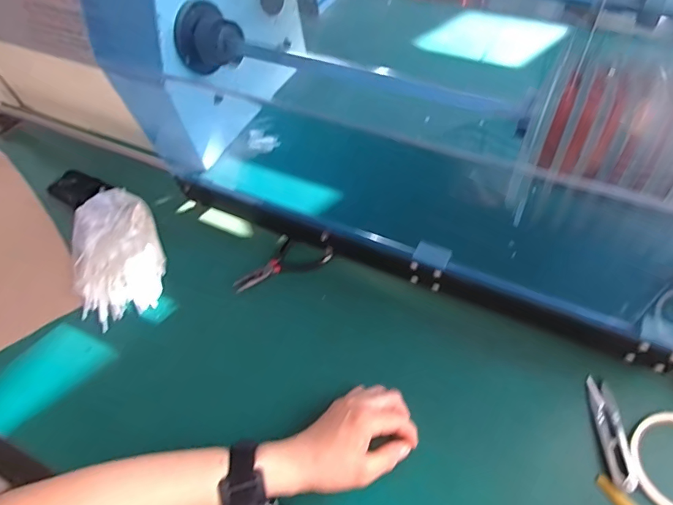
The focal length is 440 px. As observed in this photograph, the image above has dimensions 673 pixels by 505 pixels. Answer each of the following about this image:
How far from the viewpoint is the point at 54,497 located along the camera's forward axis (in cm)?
31.0

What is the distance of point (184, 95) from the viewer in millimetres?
609

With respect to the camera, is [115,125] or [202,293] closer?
[202,293]

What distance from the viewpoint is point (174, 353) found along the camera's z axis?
1.758 ft

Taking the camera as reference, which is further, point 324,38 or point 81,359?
point 324,38

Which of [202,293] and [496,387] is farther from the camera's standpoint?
[202,293]

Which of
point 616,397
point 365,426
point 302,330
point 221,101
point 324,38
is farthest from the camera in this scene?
point 324,38

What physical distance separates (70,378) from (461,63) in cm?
77.3

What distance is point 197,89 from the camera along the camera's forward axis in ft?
2.04

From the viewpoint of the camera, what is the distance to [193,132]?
64.8cm

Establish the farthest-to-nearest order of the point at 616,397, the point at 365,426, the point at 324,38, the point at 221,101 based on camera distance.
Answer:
the point at 324,38 → the point at 221,101 → the point at 616,397 → the point at 365,426

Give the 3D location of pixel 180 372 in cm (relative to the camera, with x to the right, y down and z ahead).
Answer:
(-18.3, 14.4, 53.3)

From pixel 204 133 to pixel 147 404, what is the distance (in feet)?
1.24

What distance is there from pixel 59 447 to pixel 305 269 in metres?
0.33

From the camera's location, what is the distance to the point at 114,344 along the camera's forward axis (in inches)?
21.08

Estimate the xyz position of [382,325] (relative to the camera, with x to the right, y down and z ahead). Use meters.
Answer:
(0.053, 0.084, 0.500)

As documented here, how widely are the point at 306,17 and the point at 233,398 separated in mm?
730

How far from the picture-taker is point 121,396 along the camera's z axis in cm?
52.0

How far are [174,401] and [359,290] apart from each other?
252mm

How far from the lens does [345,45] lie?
84.6 cm

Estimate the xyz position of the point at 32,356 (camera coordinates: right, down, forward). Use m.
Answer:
(-0.353, 0.122, 0.536)

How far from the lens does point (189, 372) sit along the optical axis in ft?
1.75

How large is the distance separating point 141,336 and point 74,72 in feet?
1.69
